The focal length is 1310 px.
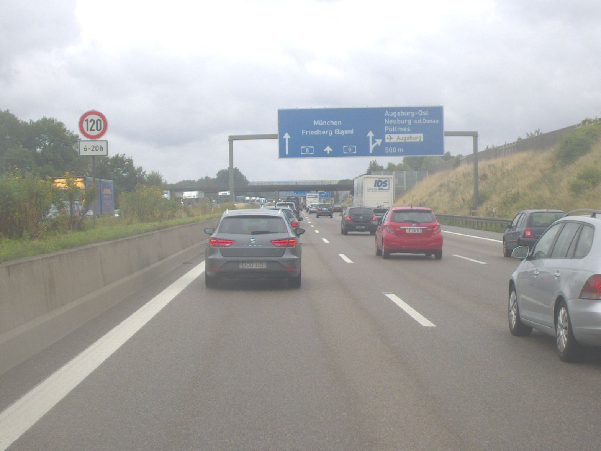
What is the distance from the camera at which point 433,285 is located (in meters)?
24.7

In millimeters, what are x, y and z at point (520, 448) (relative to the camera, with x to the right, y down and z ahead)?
(1381, 1392, 8247)

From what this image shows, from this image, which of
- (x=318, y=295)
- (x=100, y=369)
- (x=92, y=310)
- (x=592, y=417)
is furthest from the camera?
(x=318, y=295)

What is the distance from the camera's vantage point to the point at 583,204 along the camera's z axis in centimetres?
7990

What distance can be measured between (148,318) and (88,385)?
6127 mm

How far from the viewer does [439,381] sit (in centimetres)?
1143

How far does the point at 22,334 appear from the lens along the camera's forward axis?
1218 cm

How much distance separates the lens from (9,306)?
38.7 feet

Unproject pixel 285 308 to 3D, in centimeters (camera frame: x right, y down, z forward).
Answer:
(-22, 118, 1890)

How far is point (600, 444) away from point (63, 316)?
23.4 feet

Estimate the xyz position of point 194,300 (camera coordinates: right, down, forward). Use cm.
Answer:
(-167, 117, 2064)

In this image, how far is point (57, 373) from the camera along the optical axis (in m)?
11.6

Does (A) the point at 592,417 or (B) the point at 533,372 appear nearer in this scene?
(A) the point at 592,417

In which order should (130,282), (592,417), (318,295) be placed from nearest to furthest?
(592,417) < (130,282) < (318,295)

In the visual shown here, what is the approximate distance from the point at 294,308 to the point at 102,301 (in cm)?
315

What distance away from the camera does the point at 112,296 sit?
17.8 meters

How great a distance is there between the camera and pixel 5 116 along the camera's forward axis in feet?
108

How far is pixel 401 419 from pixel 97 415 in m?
2.19

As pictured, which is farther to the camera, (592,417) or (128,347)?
(128,347)

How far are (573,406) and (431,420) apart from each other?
1.35 metres

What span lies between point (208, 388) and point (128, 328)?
5.26 meters

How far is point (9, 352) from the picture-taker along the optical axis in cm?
1132
